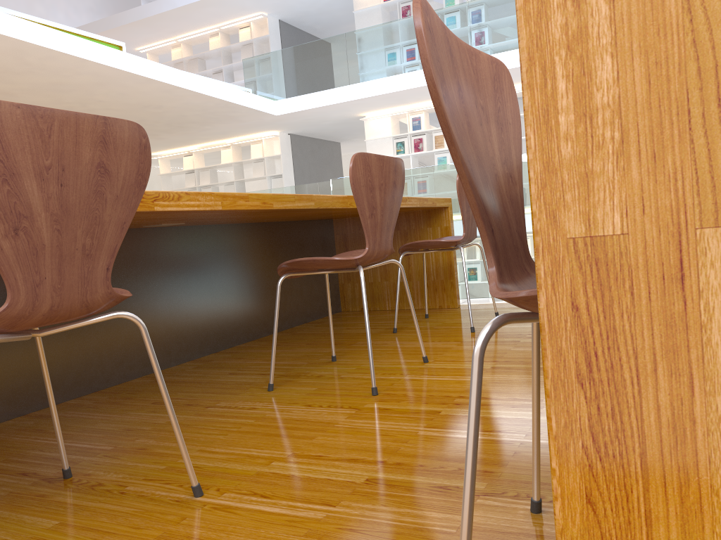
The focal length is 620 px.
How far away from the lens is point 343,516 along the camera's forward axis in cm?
103

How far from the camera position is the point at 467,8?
8.12 meters

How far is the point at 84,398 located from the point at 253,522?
50.0 inches

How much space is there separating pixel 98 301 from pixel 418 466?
0.66m

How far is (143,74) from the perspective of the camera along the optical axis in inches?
289

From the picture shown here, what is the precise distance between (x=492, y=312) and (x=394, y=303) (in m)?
0.64

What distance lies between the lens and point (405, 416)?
5.07 ft

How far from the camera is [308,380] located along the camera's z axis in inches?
80.1

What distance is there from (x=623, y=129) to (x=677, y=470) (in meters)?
0.14

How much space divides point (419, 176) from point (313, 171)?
27.8 ft

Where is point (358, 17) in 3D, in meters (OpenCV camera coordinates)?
(-0.03, -4.04, 9.99)

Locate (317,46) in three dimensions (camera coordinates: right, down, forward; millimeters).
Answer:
(-634, -3274, 9145)

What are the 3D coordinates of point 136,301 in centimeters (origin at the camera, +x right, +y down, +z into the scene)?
(-84, 12, 233)

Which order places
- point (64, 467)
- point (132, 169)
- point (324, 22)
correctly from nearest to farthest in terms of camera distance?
point (132, 169) < point (64, 467) < point (324, 22)

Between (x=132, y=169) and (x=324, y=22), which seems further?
(x=324, y=22)

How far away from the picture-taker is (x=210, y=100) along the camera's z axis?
27.9 ft

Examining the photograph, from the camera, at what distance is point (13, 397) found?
6.19 feet

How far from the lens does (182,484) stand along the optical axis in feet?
4.06

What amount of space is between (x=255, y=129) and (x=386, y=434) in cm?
963

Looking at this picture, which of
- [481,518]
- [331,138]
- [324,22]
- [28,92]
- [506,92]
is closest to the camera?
[506,92]

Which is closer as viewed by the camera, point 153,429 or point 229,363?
point 153,429

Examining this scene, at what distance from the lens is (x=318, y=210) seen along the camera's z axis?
89.8 inches

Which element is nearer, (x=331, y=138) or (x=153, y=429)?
(x=153, y=429)
